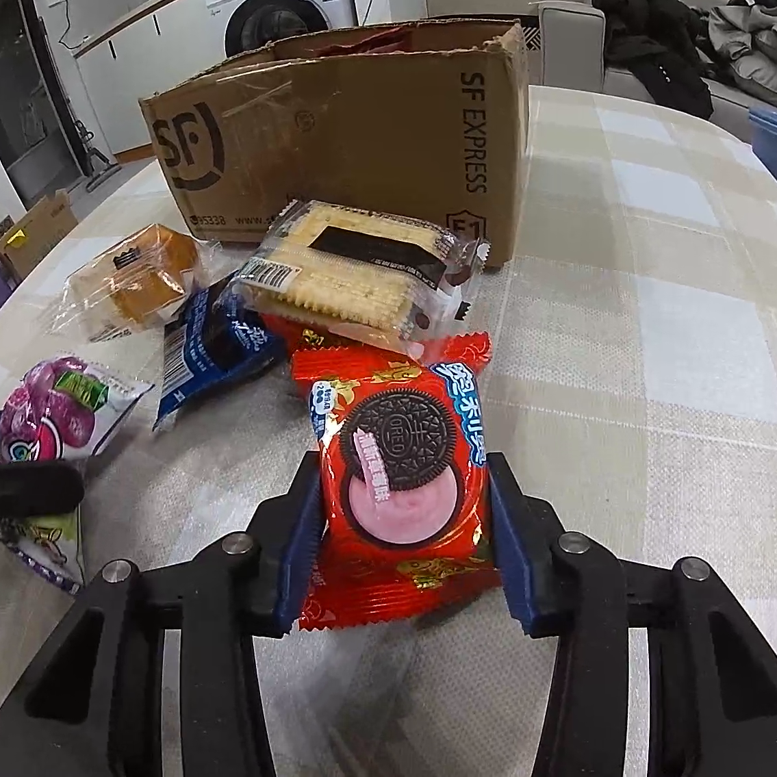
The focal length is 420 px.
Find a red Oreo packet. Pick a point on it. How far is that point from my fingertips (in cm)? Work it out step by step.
Where the fingertips would meet: pixel (404, 473), depth ≈ 12.9 cm
Red Oreo packet: pixel (397, 426), depth ≈ 10.3 cm
Ahead = object depth - fingertip depth = 10.3 - 12.9 = -2.6 cm
Right of the fingertips ≈ -0.2 cm
Down from the fingertips ≈ -2.0 cm
Total distance = √(ahead² + right² + down²) = √((-2.6)² + (-0.2)² + (-2.0)²) = 3.3 cm
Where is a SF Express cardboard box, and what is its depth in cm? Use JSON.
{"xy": [409, 117], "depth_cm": 14.3}
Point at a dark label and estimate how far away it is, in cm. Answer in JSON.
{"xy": [412, 259], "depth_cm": 14.0}
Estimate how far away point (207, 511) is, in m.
0.134
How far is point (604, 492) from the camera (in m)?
0.123
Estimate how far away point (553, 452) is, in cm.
13.5
